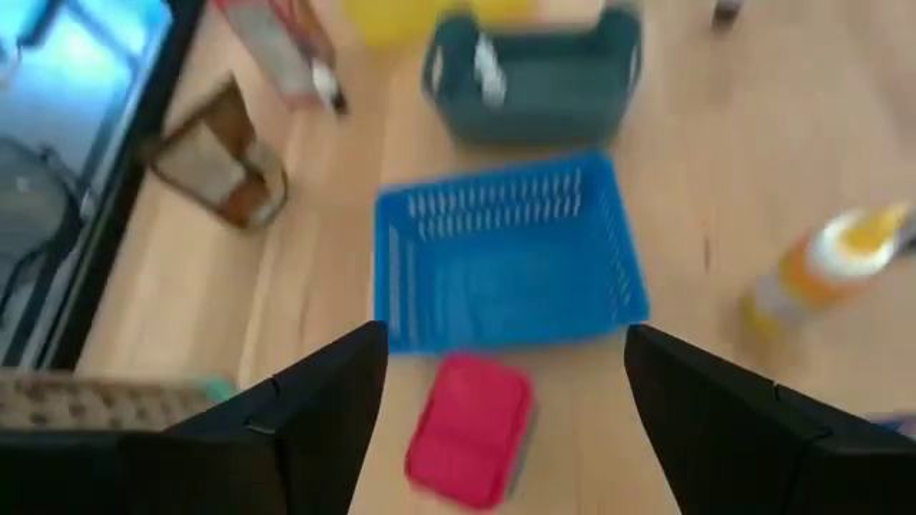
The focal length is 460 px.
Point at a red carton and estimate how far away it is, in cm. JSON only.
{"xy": [470, 431], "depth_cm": 21.2}
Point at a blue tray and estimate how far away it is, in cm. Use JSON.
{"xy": [504, 256], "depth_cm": 33.4}
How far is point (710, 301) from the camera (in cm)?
29.6
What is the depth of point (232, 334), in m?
0.352
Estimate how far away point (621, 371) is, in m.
0.289
